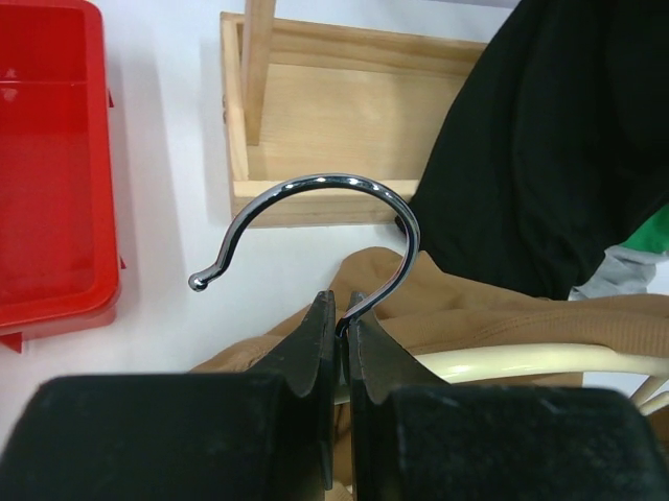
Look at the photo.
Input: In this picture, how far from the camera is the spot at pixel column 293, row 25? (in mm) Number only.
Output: 447
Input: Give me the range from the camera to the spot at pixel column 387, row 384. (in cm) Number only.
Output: 7.1
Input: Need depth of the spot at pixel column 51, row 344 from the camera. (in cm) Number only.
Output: 29.0
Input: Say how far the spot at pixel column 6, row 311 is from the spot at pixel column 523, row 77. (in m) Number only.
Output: 0.432
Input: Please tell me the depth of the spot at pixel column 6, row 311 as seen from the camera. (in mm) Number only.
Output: 226
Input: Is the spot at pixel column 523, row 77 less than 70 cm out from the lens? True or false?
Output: True.
